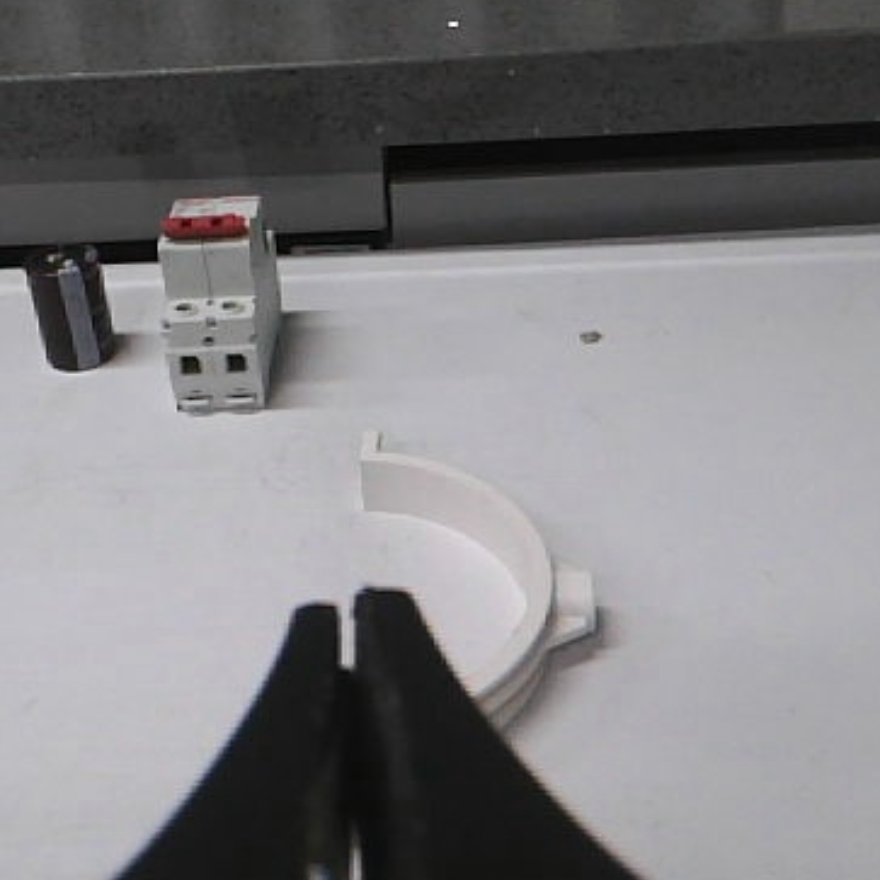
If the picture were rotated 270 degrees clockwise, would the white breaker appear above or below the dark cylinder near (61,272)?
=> Above.
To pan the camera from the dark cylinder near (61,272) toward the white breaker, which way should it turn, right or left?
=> Right.
